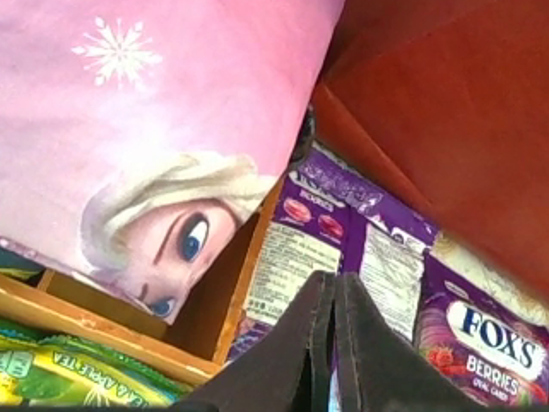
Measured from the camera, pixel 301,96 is 33.3 cm away.
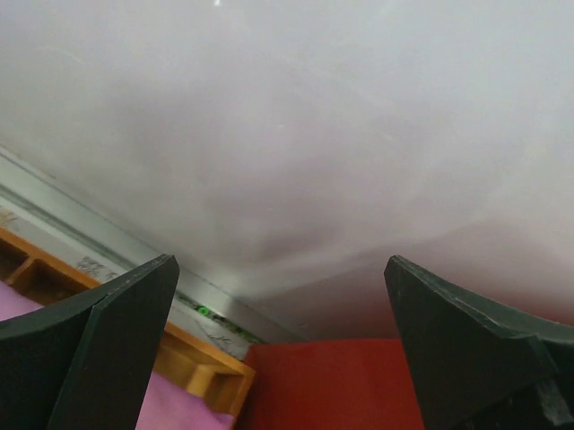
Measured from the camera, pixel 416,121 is 12.8 cm away.
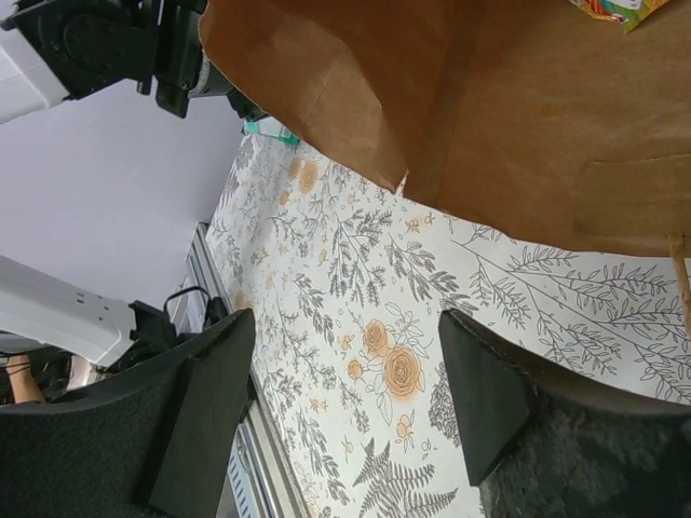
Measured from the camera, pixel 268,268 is 53.9 cm away.
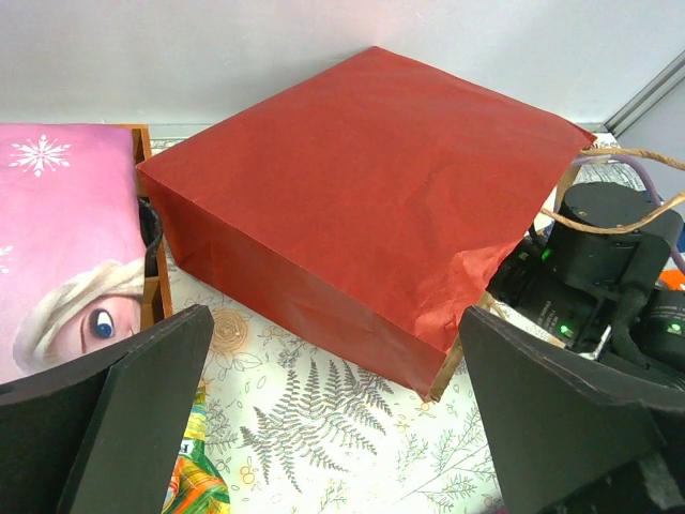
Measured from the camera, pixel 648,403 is 6.4 cm away.
